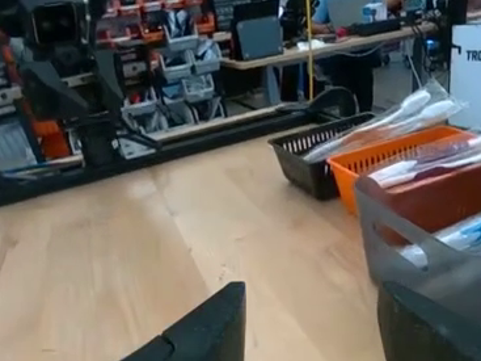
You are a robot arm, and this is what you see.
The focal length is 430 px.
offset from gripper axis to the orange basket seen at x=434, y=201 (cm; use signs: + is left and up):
(-13, -5)
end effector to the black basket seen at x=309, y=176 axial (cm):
36
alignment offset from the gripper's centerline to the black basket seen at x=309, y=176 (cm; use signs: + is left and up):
(-3, -6)
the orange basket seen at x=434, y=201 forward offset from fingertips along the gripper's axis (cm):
25
